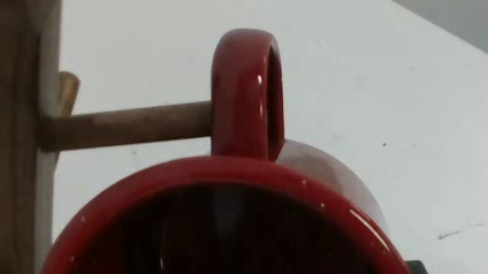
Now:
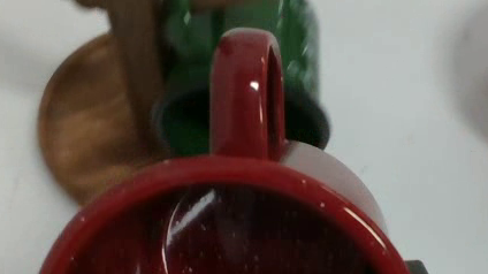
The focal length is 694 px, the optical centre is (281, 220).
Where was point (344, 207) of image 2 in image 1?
moved
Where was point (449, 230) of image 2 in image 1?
out of view
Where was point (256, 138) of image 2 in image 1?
moved
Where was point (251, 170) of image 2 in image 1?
moved
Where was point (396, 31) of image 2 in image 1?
out of view
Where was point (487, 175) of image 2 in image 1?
out of view
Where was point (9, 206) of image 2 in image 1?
out of view
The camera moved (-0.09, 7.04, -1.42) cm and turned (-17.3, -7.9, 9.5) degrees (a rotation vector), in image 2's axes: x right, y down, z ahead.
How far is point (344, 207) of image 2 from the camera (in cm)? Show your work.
In image 1: it moved, so can't triangulate
Estimated depth ~ 15.5 cm
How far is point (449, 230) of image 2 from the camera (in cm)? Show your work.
In image 1: out of view, so can't triangulate
Estimated depth ~ 44.9 cm
